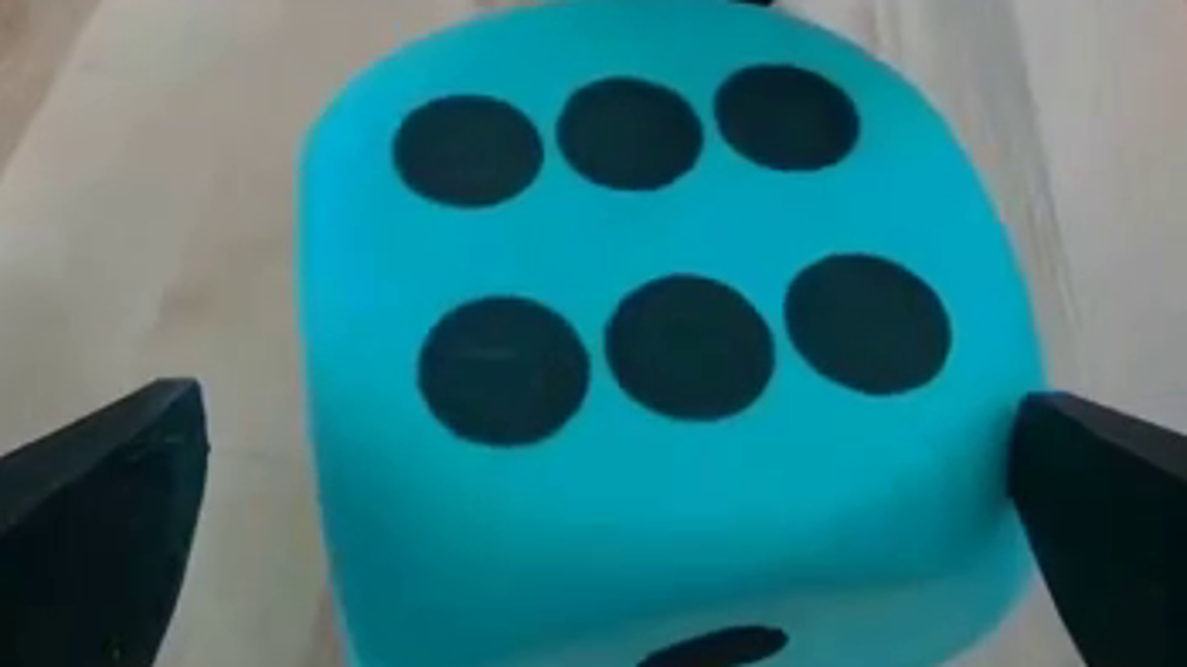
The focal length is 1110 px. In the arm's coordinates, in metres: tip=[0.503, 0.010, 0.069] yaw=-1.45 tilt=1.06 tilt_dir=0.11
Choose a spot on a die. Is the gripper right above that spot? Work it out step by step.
Die: at (671, 352)
Going straight down, the gripper lands at: (619, 430)
Error right in the image: about 0.005 m
Error up in the image: about 0.006 m
Image right, in the arm's axes = (cos(yaw), sin(yaw)) = (cos(-1.45), sin(-1.45)) = (0.121, -0.993)
Image up, in the arm's axes = (-sin(yaw), cos(yaw)) = (0.993, 0.121)
Move = error right * image right + error up * image up = 0.005 * (0.121, -0.993) + 0.006 * (0.993, 0.121) = (0.007, -0.004) m
Target = tip + move = (0.503, 0.010) + (0.007, -0.004) = (0.510, 0.006) m
Distance to move = sqrt(0.007^2 + (-0.004)^2) = 0.008 m
Lined up (within 0.02 m)? 0.008 < 0.02, so yes
